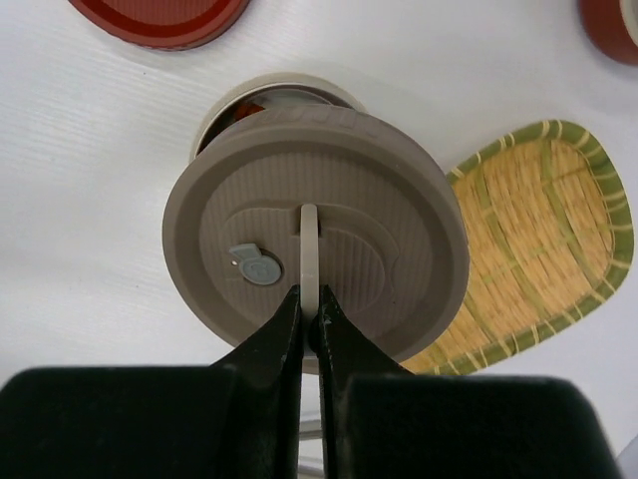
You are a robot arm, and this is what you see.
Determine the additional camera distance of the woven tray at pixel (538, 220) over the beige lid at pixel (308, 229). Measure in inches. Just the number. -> 6.4
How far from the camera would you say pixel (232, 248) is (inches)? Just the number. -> 5.8
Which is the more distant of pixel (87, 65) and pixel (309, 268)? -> pixel (87, 65)
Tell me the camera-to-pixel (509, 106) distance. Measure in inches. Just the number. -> 10.4
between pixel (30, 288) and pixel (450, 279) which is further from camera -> pixel (30, 288)
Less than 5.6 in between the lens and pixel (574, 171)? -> No.
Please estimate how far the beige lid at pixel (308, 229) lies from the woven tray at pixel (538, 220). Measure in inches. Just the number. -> 9.2
